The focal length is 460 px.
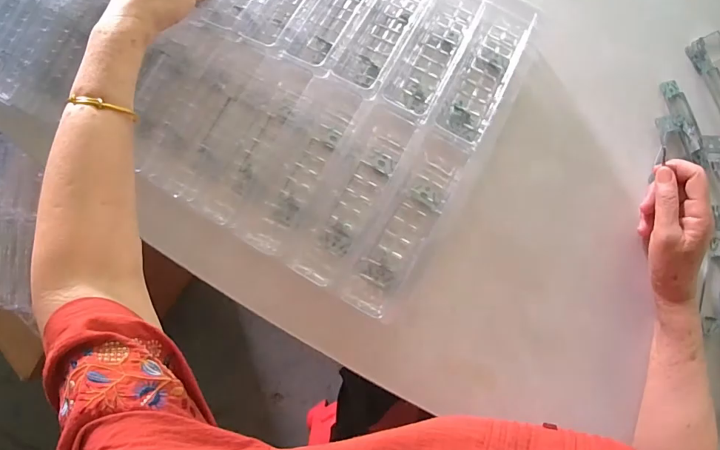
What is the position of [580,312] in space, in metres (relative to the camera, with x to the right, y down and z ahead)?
(0.226, 0.089, 0.418)

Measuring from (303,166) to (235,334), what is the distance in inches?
31.75

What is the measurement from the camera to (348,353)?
418 millimetres

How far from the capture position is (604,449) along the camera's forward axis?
0.271 m

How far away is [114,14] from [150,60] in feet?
0.390

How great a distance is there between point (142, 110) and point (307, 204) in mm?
209

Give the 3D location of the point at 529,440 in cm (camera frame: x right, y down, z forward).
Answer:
(12.9, 15.8, 29.2)

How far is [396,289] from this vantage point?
421mm

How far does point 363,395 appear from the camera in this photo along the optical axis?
1.881 feet

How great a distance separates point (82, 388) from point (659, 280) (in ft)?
1.542

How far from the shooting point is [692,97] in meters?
0.428

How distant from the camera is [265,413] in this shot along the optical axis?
1118 millimetres

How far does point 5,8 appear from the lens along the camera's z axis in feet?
1.257

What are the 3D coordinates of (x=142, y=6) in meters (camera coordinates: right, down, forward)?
(-0.176, -0.181, 0.312)

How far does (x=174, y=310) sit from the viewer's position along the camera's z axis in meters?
1.130

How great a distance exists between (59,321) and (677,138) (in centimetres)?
61.3

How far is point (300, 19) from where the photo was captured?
1.413 ft

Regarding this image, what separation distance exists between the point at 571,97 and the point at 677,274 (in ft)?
0.697
